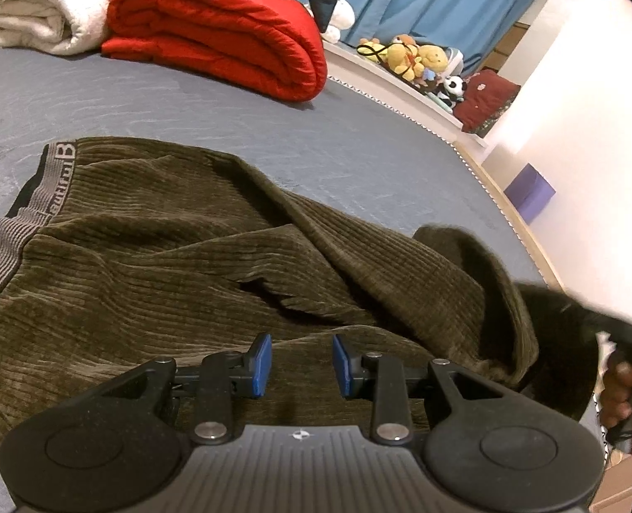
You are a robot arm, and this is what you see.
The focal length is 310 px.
Measure the straight-line distance from the olive corduroy pants @ (180,262) to pixel (132,208). Measure in cm. 8.8
What depth does the camera see pixel (132,208) at? Measure in cm. 26.9
is the grey bed @ (354,154) closer than 100 cm to the camera yes
Quick one: depth of the olive corduroy pants @ (180,262)? Measure in cm. 24.9
What's the additional depth of pixel (481,153) compared with the red quilt @ (229,33)? Measure in cm. 84.8
